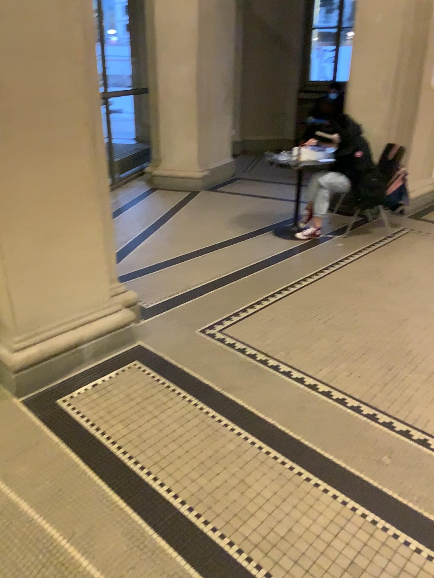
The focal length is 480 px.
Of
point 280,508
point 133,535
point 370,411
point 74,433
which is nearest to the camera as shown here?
point 133,535

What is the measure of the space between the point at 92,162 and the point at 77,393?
1138mm

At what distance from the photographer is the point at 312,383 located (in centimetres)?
245

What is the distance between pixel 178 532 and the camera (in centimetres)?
165

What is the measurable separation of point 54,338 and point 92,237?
55cm

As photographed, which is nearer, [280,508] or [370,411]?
[280,508]

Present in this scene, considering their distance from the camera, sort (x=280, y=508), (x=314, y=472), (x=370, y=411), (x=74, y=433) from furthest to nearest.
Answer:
(x=370, y=411) > (x=74, y=433) > (x=314, y=472) > (x=280, y=508)

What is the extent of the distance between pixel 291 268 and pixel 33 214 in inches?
86.3

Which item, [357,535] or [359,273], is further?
[359,273]

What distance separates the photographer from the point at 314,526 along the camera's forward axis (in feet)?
5.54

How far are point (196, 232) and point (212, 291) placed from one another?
1322 millimetres

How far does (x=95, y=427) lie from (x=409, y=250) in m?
3.24

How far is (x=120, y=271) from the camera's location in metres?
3.75

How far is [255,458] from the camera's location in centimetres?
198

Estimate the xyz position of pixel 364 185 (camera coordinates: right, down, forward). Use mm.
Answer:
(1348, -890, 4371)

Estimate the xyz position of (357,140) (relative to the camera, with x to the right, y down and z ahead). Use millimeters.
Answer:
(1245, -1261, 4230)

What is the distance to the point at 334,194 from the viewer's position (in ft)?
14.4

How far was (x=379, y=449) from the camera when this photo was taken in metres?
2.03

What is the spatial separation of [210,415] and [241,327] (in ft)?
2.80

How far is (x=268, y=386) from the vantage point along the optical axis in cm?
243

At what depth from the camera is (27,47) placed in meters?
1.97

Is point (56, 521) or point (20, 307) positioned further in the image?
point (20, 307)

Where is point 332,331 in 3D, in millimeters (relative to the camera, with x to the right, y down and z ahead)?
(711, 302, 2934)
